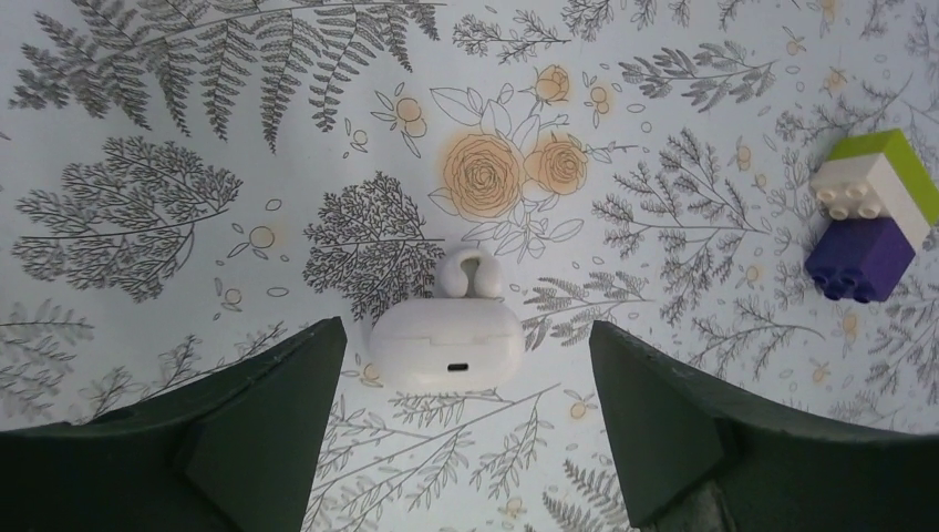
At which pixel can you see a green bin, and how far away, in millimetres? No green bin in view, so I can't say.
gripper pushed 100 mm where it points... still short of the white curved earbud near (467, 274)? no
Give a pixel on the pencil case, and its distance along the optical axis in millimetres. I can't see the pencil case here.
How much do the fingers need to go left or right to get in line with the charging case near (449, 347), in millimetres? Maybe 7 mm to the left.
